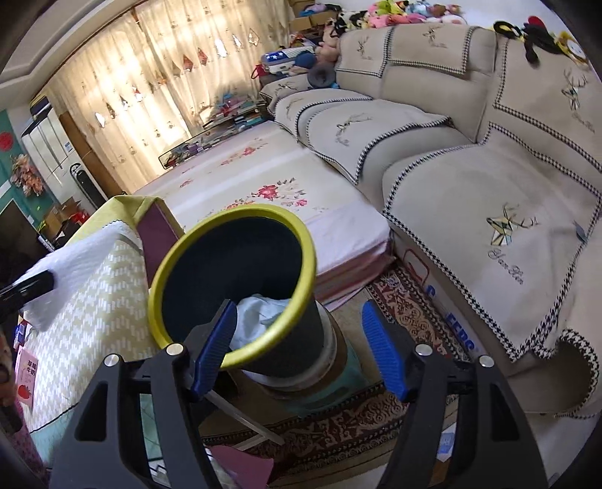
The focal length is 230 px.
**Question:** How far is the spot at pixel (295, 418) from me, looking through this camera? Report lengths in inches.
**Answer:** Estimated at 25.2 in.

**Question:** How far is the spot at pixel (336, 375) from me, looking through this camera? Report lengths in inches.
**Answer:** Estimated at 17.6 in.

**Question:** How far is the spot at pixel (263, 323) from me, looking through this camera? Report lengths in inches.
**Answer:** Estimated at 13.6 in.

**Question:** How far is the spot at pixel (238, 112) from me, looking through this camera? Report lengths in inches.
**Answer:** Estimated at 82.5 in.

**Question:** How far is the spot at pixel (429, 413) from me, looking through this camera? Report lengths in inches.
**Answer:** Estimated at 1.8 in.

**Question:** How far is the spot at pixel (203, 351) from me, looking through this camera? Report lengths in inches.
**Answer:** Estimated at 3.0 in.

